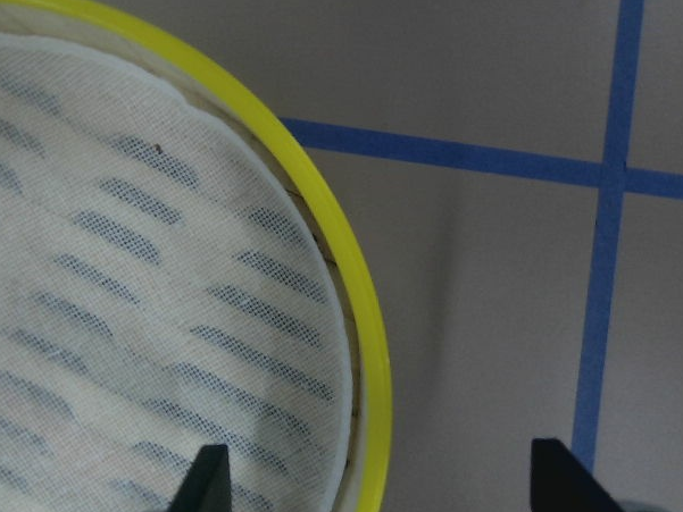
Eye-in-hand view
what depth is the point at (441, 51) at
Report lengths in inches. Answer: 7.9
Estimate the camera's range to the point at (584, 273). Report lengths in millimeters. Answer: 203
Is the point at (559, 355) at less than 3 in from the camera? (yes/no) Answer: no
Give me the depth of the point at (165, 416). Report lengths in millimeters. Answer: 169
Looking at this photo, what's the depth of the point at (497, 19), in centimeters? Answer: 20.1
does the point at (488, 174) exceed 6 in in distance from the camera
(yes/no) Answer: yes
